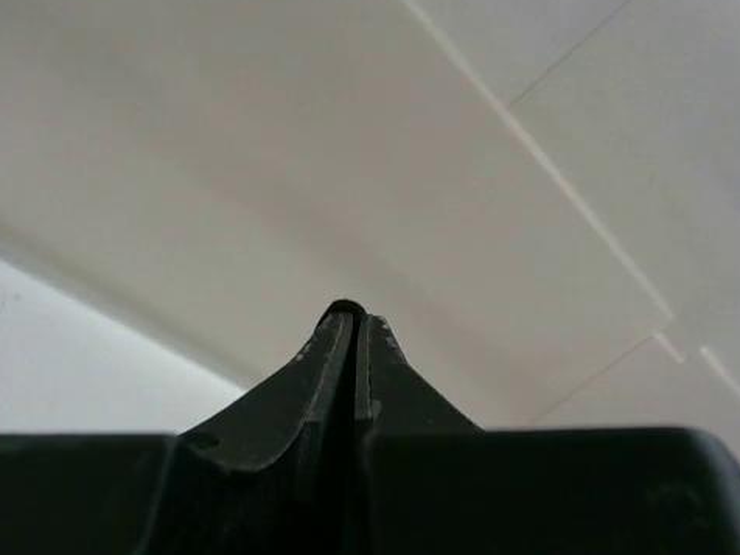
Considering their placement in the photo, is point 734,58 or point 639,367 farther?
point 639,367

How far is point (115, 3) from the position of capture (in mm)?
589

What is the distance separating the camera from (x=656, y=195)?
2.772ft

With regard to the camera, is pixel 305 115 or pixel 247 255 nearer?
pixel 305 115

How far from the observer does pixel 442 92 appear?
2.318 feet

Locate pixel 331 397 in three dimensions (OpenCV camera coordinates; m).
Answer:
(-0.006, 0.018, 0.093)

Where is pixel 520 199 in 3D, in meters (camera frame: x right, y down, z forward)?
(0.202, -0.105, 0.813)

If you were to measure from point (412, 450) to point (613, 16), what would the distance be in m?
0.807

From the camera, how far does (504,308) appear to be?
3.051 ft

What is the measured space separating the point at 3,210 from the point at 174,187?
0.196 meters

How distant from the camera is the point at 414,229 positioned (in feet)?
2.665

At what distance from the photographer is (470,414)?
1086mm

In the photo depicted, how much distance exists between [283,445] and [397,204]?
723 millimetres

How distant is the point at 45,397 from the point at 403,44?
52.8 cm

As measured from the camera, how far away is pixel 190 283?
80.4 cm

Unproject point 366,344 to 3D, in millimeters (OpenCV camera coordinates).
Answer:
(-1, 13, 118)

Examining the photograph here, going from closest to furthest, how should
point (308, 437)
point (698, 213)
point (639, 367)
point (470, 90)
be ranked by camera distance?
point (308, 437) → point (470, 90) → point (698, 213) → point (639, 367)

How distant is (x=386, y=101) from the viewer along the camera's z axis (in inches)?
27.52

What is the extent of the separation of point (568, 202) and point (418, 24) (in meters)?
0.330

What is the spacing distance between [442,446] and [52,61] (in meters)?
0.704

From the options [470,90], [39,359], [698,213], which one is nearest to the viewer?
[39,359]

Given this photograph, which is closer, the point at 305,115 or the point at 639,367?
the point at 305,115

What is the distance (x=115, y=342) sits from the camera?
737 mm
